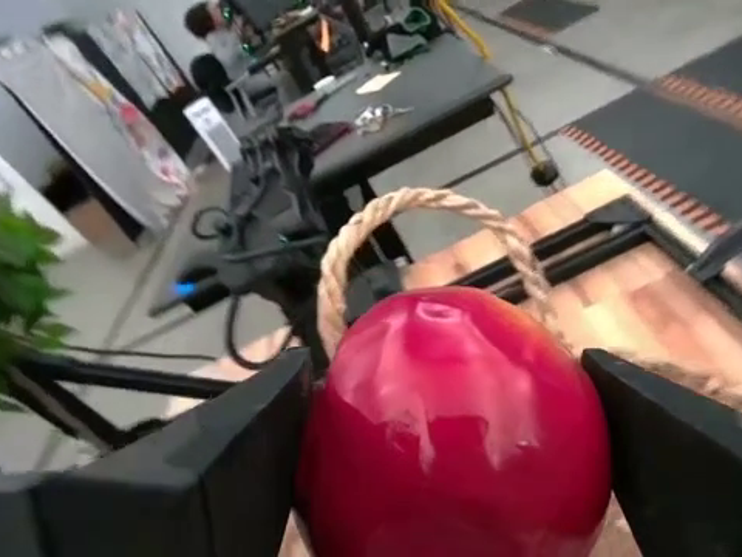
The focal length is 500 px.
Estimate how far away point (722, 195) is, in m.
1.604
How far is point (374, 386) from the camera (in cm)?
8.5
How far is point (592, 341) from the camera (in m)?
0.506
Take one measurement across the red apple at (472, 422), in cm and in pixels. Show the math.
True size ≈ 5.3 cm
Edge pixels: (308, 422), (605, 422)
Apparent size = 605 - 308 = 297 px
